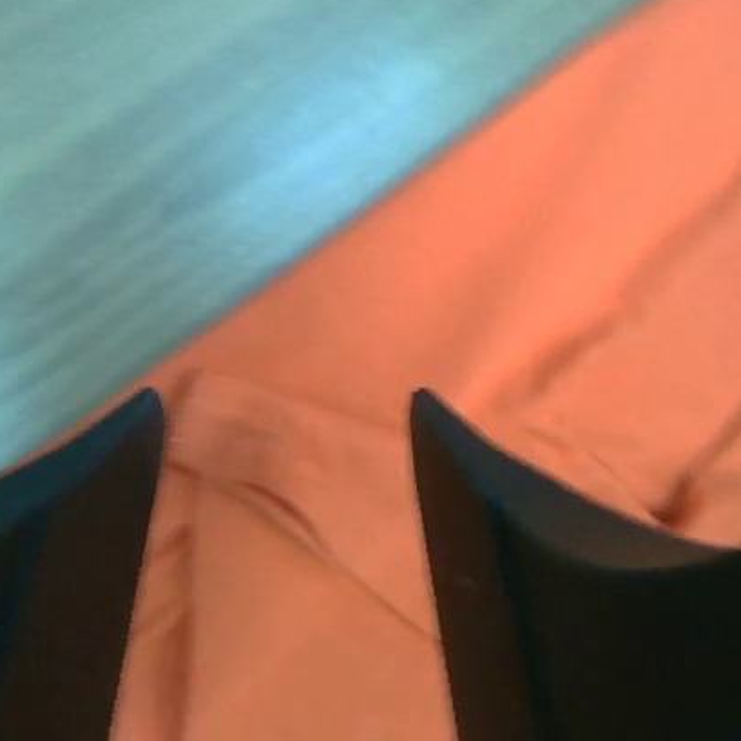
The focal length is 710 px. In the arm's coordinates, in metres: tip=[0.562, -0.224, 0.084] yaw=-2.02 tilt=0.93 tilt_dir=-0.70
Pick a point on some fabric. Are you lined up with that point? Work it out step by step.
Fabric: pixel (631, 274)
Going straight down, the gripper lands at: (228, 373)
Error right in the image ≈ 0.143 m
Error up in the image ≈ 0.029 m
Image right, in the arm's axes = (cos(yaw), sin(yaw)) = (cos(-2.02), sin(-2.02)) = (-0.434, -0.901)
Image up, in the arm's axes = (-sin(yaw), cos(yaw)) = (0.901, -0.434)
Move = error right × image right + error up × image up = 0.143 × (-0.434, -0.901) + 0.029 × (0.901, -0.434) = (-0.036, -0.141) m
Target = tip + move = (0.562, -0.224) + (-0.036, -0.141) = (0.526, -0.365) m
Distance to move = √((-0.036)² + (-0.141)²) = 0.146 m
Lined up (within 0.02 m)? 0.146 ≥ 0.02, so no
